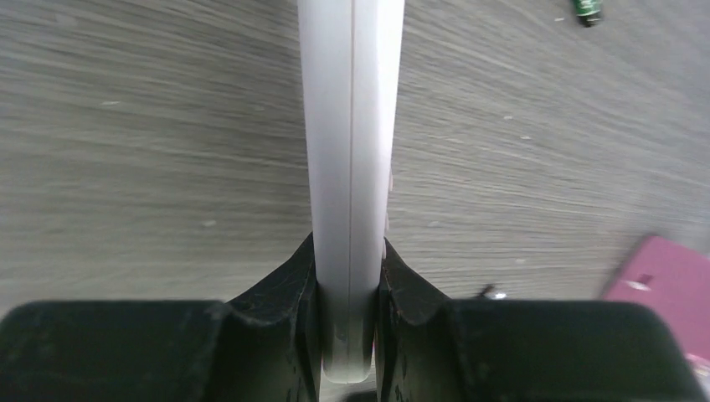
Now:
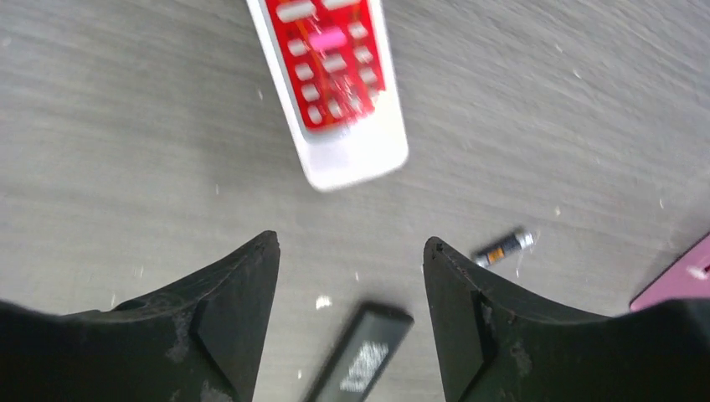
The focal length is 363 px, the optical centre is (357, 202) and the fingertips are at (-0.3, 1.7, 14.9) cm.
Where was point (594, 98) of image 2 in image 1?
[539, 154]
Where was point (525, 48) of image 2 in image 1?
[477, 121]
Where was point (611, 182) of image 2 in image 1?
[561, 223]
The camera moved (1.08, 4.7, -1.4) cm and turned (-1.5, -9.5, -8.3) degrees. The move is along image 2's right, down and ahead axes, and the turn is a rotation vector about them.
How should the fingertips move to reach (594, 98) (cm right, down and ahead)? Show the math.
Match in image 1: (539, 154)
Lens distortion: small
Corrected for the turn = (539, 154) rotated by (1.5, 9.5, 8.3) degrees = (629, 173)
Parallax in y = 173 - 98 = 75 px
Pixels from centre = 173 - 202 = -29 px
Depth = (focal length · move down - pixels from centre · move ahead) / parallax = (363 · 4.7 - (-29) · (-1.4)) / 75 = (1706.1 - 40.6) / 75 = 1665.5 / 75 = 22.2 cm
Right of the camera ≈ 14.6 cm
Down from the camera ≈ -6.5 cm
From the fingertips = (right, down, depth) - fingertips = (14.6, -6.5, 22.2) - (-0.3, 1.7, 14.9) = (14.9, -8.2, 7.3) cm
Between the fingers? no
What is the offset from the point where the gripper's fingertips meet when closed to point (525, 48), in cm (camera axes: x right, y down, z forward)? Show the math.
Match in image 1: (477, 121)
Lens distortion: small
Corrected for the turn = (477, 121) rotated by (1.5, 9.5, 8.3) degrees = (562, 129)
Parallax in y = 129 - 48 = 81 px
Pixels from centre = 129 - 202 = -73 px
Depth = (focal length · move down - pixels from centre · move ahead) / parallax = (363 · 4.7 - (-73) · (-1.4)) / 81 = (1706.1 - 102.2) / 81 = 1603.9 / 81 = 19.8 cm
Right of the camera = (x - centre x) · depth / focal length = (525 - 357) · 19.8 / 363 = 9.2 cm
Down from the camera = (y - centre y) · depth / focal length = (48 - 202) · 19.8 / 363 = -8.4 cm
From the fingertips = (right, down, depth) - fingertips = (9.2, -8.4, 19.8) - (-0.3, 1.7, 14.9) = (9.5, -10.1, 4.9) cm
Between the fingers? no
